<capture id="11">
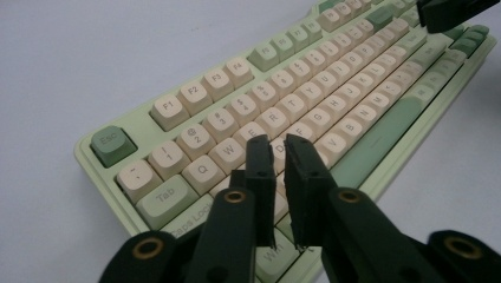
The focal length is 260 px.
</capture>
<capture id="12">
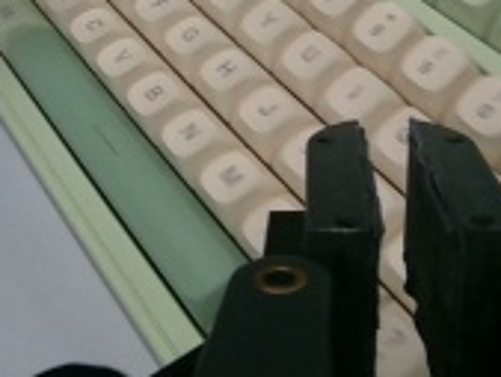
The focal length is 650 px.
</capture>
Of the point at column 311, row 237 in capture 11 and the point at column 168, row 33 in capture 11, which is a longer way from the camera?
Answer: the point at column 168, row 33 in capture 11
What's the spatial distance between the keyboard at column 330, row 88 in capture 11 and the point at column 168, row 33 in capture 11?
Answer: It's about 17.6 cm.
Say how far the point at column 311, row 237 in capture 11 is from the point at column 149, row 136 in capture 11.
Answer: The distance is about 11.5 cm.
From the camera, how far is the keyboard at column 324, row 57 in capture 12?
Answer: About 17.1 cm.
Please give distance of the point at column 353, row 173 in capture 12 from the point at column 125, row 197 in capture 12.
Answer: That's roughly 10.1 cm.
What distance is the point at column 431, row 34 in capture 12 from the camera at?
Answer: It's roughly 16.3 cm from the lens.
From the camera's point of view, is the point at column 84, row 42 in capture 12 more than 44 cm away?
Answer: no
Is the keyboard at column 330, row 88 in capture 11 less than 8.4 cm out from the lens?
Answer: no
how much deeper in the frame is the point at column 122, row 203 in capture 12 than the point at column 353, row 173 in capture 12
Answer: 9.1 cm more distance.
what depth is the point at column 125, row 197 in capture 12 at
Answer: 17.1 cm, roughly.
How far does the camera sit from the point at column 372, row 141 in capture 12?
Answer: 15.7 cm, roughly.
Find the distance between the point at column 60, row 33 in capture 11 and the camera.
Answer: Approximately 25.0 cm.
